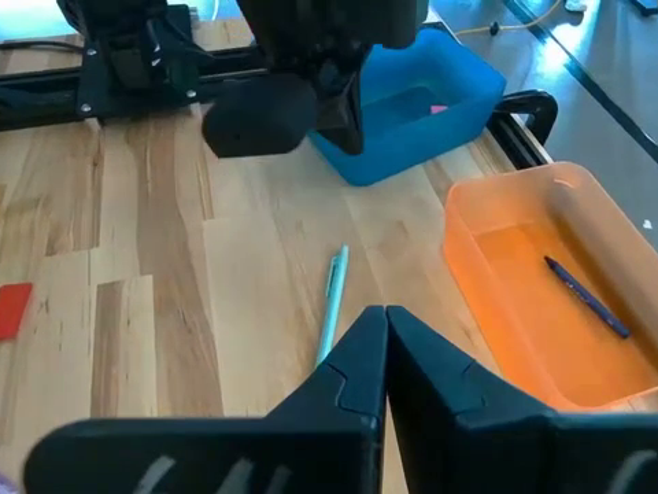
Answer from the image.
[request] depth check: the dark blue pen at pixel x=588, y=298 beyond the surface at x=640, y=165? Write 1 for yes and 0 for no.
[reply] 0
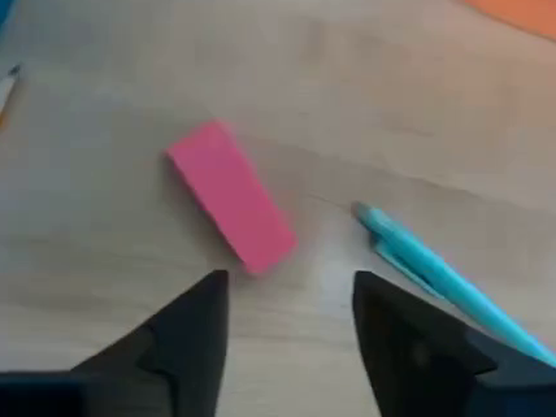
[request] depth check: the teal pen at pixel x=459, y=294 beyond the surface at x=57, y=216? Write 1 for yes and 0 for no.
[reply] 1
